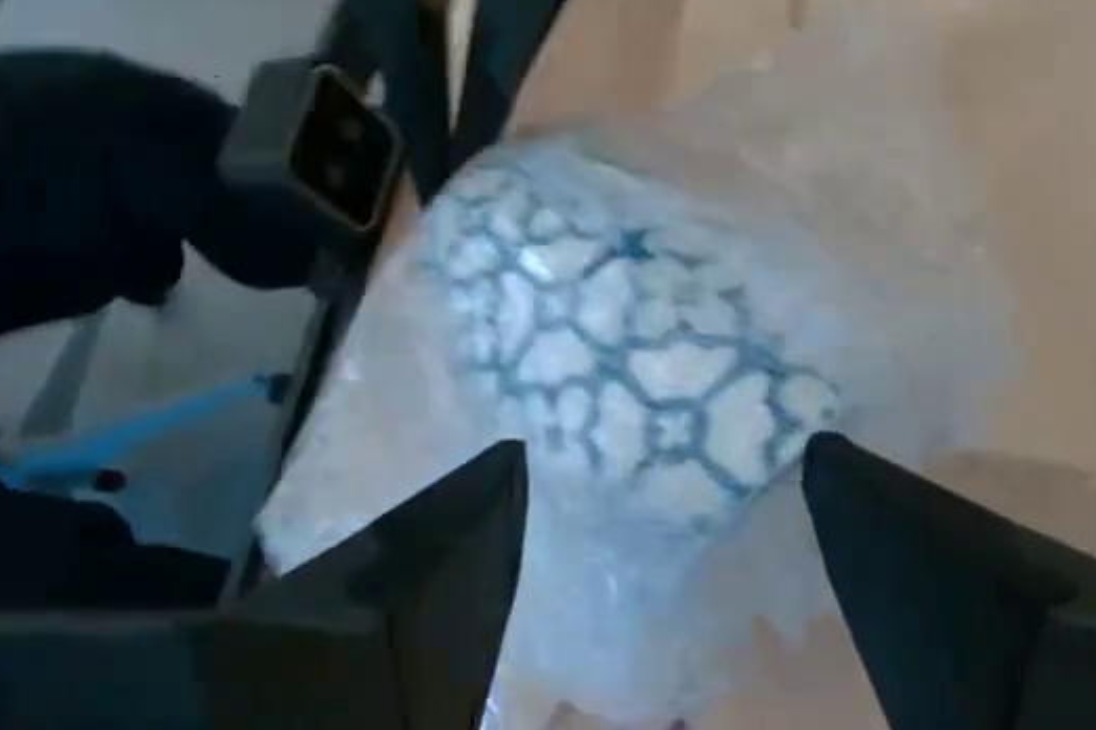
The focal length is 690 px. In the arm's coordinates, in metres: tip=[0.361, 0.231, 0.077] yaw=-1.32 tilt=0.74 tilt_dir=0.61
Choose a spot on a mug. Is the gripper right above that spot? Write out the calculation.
Mug: at (616, 355)
Spot straight below the gripper: (693, 480)
Error right in the picture ≈ -0.013 m
Error up in the picture ≈ 0.023 m
Picture right, in the arm's axes = (cos(yaw), sin(yaw)) = (cos(-1.32), sin(-1.32)) = (0.248, -0.969)
Picture up, in the arm's axes = (-sin(yaw), cos(yaw)) = (0.969, 0.248)
Move = error right × picture right + error up × picture up = -0.013 × (0.248, -0.969) + 0.023 × (0.969, 0.248) = (0.019, 0.018) m
New position = tip + move = (0.361, 0.231) + (0.019, 0.018) = (0.380, 0.249) m
Length of the move = √(0.019² + 0.018²) = 0.026 m
Lined up (within 0.02 m)? 0.026 ≥ 0.02, so no
